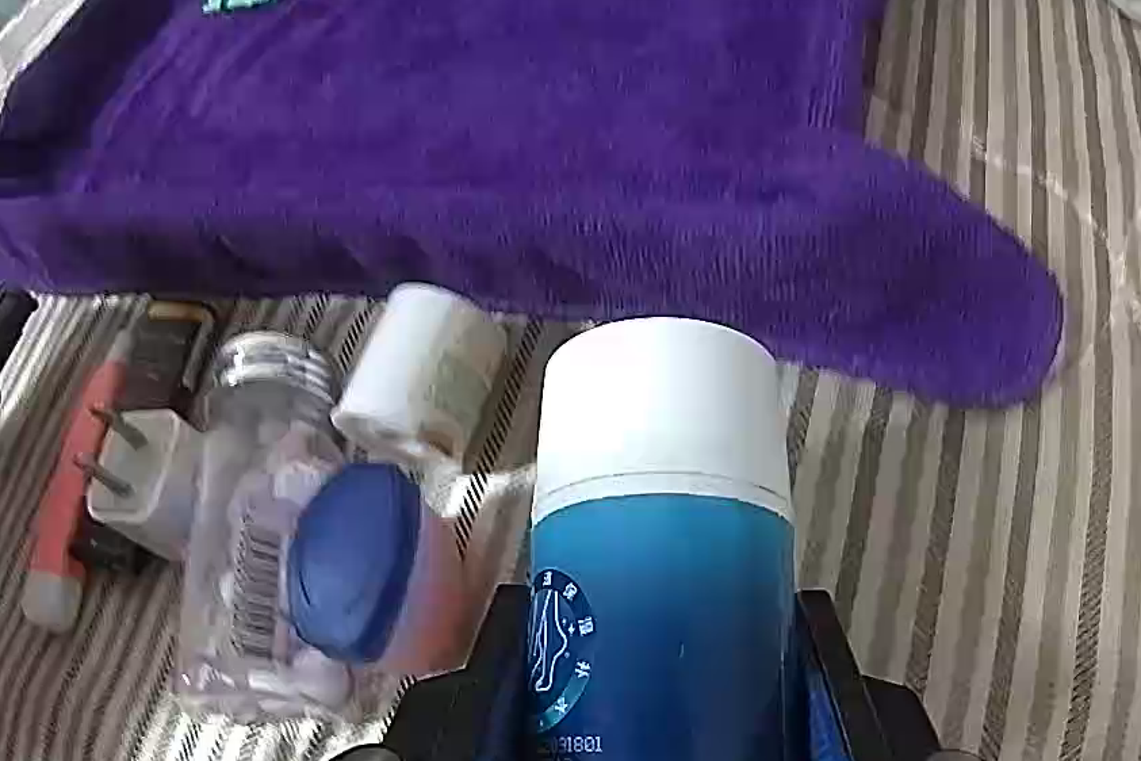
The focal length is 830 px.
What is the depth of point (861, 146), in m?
0.147
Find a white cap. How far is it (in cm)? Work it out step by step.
Location: (642, 402)
Opposite edges: (542, 421), (784, 416)
Size in the image = sqrt((784 - 542)^2 + (421 - 416)^2) = 242 px
Actual size: about 3.2 cm
Distance from the camera = focal length * actual size / size in the image = 830 * 3.2 / 242 = 11.0 cm
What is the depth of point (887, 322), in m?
0.157
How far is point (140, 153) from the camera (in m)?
0.256
